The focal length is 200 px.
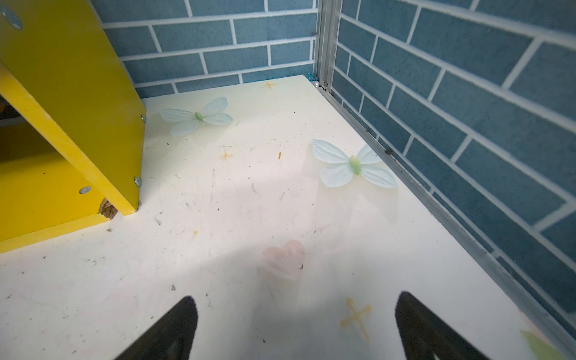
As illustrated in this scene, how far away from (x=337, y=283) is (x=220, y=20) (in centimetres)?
41.0

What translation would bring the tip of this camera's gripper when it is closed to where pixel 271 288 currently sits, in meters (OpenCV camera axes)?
(-0.016, 0.025, 0.066)

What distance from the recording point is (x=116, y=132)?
0.21 m

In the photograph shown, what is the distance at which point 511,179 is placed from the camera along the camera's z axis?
20.2 centimetres

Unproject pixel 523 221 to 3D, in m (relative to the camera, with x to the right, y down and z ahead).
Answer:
(0.228, 0.031, 0.200)

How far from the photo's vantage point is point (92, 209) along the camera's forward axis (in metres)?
0.19

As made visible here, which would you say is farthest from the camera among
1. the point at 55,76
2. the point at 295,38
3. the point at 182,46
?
the point at 295,38

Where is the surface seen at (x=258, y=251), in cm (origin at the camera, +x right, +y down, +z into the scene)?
(-3.0, 5.4, 17.9)

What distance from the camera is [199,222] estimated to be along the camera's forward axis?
0.20m

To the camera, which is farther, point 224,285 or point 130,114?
point 130,114

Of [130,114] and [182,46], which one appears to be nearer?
[130,114]

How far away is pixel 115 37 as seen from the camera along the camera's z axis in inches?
12.26

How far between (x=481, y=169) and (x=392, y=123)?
5.42 inches

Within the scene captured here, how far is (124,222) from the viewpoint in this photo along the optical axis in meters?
0.20

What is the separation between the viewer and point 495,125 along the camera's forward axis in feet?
0.67

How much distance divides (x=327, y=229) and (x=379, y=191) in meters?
0.08

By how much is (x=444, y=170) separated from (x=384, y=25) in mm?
213

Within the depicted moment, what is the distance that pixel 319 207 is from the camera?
211 millimetres

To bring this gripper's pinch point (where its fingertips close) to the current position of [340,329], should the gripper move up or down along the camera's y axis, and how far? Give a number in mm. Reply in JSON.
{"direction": "down", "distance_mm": 44}

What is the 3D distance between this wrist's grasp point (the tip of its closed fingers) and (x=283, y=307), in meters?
0.07

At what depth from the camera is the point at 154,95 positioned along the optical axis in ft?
1.24

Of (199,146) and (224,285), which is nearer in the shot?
(224,285)

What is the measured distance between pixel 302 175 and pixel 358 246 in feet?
0.31

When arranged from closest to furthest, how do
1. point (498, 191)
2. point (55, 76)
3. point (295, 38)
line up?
point (55, 76), point (498, 191), point (295, 38)

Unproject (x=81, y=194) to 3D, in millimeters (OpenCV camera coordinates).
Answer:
(-209, 7, 201)

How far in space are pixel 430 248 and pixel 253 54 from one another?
41.1cm

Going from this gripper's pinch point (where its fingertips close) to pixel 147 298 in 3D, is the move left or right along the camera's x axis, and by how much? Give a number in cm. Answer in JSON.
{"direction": "left", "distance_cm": 11.0}
